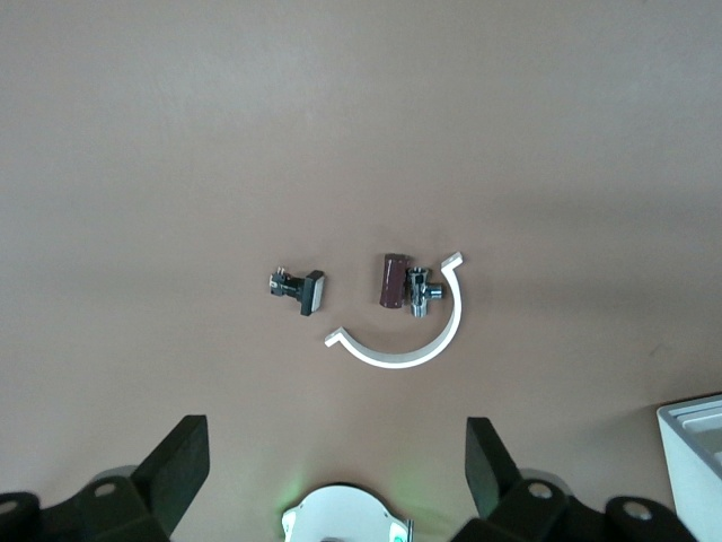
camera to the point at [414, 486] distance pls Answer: 63.0 centimeters
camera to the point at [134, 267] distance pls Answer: 56.7 centimeters
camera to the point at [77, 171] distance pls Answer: 53.4 centimeters
